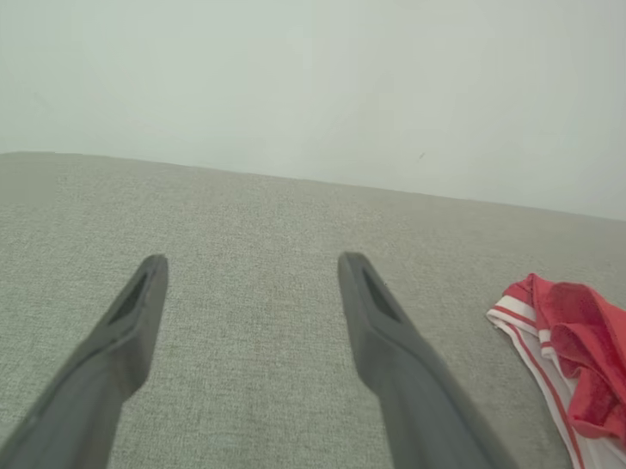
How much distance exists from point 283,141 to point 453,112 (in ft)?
0.847

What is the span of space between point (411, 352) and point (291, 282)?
0.225 meters

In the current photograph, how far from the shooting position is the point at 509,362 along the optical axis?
0.276 metres

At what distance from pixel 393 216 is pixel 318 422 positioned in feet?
0.854

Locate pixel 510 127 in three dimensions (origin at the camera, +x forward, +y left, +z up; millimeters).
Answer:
(692, -299, 163)

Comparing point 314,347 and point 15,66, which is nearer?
point 314,347

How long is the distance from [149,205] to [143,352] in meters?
0.308

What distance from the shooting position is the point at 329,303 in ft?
0.941

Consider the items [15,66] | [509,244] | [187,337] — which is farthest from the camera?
[15,66]

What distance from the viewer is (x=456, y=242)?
404mm

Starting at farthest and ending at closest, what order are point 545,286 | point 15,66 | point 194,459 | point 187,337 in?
point 15,66 → point 545,286 → point 187,337 → point 194,459

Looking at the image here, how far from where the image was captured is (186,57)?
586mm

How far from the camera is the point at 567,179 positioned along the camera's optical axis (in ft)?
2.442

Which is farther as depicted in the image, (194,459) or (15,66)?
(15,66)

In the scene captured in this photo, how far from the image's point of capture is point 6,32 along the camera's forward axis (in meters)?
0.530

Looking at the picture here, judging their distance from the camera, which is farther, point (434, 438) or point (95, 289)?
point (95, 289)

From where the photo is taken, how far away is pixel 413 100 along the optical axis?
65.7 cm

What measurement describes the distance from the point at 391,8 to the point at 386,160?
0.214 metres

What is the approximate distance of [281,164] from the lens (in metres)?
0.676

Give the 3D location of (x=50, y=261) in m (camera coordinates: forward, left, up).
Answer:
(0.272, 0.186, -0.019)

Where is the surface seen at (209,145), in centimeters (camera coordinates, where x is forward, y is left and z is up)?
(64.7, 16.1, 14.0)

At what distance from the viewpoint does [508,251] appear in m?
0.409

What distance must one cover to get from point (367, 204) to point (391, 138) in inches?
10.54
